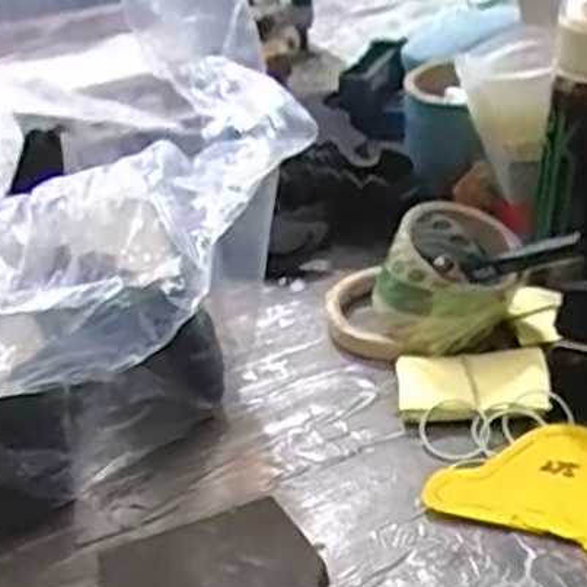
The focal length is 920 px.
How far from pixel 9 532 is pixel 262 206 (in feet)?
0.752

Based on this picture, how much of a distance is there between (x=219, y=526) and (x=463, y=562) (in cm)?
13.1

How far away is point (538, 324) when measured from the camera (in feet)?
2.006

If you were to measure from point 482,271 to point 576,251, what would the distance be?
71mm

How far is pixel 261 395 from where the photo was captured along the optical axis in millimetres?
600

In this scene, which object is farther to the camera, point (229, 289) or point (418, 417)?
point (229, 289)

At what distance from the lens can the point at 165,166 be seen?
16.80 inches

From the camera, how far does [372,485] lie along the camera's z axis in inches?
20.55

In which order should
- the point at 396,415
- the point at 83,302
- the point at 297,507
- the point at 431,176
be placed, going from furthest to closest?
1. the point at 431,176
2. the point at 396,415
3. the point at 297,507
4. the point at 83,302

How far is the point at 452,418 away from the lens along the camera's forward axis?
1.812ft

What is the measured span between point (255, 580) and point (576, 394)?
22.3 centimetres

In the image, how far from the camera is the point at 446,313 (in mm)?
578

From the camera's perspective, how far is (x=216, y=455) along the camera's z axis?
552 millimetres

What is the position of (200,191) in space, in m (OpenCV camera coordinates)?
(-0.042, -0.046, 0.424)

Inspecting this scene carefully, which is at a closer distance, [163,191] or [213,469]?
[163,191]

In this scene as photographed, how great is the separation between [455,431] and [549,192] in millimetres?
190

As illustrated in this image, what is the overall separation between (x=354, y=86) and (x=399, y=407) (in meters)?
0.421

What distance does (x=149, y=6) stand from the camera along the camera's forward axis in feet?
3.789

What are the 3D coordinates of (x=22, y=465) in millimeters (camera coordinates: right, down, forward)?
(-144, 91, 487)

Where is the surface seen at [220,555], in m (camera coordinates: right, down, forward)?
(-0.037, 0.134, 0.462)

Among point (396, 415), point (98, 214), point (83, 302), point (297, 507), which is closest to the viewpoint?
point (83, 302)

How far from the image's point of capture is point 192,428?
0.568 m

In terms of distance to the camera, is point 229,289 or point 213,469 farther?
point 229,289
